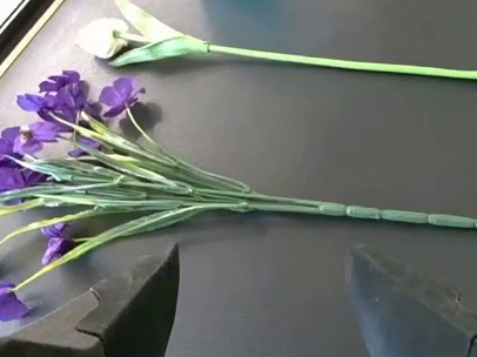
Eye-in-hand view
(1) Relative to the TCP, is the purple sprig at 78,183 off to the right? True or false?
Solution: false
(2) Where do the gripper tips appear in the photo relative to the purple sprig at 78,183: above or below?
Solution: below
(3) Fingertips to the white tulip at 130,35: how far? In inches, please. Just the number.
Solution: 11.0
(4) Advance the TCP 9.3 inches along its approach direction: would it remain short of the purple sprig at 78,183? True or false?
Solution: false
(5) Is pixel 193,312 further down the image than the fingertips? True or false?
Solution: true
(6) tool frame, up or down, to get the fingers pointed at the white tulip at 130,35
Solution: up
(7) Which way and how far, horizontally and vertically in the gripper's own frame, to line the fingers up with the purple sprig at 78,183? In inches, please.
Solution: 4.6 left, 1.0 down
